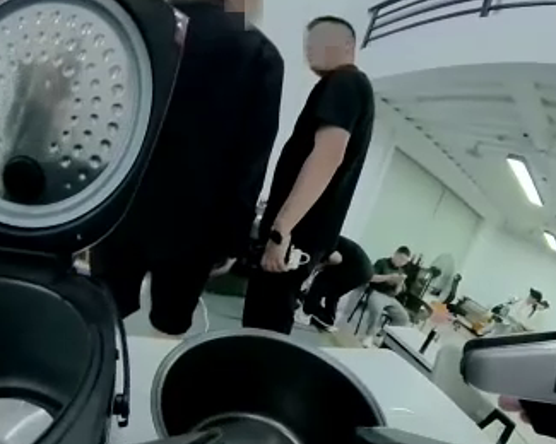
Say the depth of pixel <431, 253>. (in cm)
442.0

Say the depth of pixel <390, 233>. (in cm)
394.0

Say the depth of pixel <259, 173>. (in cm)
72.6

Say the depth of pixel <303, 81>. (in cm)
289.9

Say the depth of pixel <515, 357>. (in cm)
9.2

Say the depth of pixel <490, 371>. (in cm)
10.0

